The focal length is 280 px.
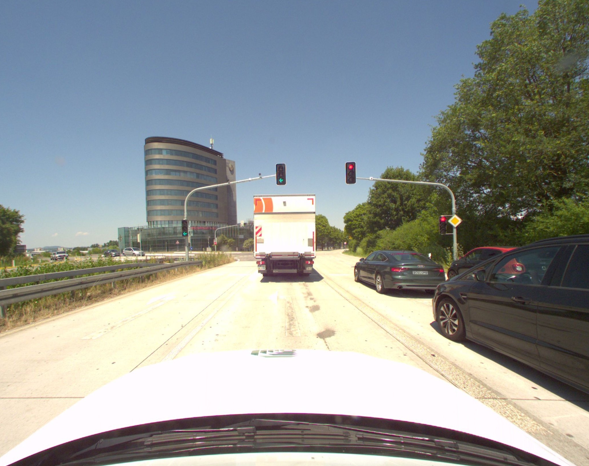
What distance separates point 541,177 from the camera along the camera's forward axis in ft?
56.4

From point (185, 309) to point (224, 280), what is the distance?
5860 millimetres

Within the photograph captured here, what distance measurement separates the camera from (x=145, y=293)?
884 centimetres

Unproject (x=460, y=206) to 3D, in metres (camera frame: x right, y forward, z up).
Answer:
(11.98, 21.65, 1.87)

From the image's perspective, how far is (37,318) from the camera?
5575 millimetres

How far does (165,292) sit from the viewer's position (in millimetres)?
9057

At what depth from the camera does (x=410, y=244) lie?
97.5 feet

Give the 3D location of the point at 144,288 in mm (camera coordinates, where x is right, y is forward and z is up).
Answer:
(-5798, 10183, -2087)

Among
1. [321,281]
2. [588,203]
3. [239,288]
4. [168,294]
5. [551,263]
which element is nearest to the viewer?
[551,263]

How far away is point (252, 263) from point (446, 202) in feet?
54.2

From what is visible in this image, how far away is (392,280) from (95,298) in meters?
8.83

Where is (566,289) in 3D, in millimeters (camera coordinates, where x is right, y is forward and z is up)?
(2718, 3042, -567)

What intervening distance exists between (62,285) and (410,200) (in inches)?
1663

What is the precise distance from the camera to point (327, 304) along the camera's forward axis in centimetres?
724

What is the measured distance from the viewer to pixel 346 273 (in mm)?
15648

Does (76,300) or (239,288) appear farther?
(239,288)

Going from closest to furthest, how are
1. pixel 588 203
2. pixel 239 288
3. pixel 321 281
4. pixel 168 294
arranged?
pixel 168 294
pixel 239 288
pixel 321 281
pixel 588 203

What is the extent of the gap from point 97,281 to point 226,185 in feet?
37.0

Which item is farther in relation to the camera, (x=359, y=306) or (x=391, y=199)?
(x=391, y=199)

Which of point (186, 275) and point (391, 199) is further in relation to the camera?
point (391, 199)

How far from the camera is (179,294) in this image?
881 cm

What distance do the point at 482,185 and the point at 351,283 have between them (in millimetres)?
13502

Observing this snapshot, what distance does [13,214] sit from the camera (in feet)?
157
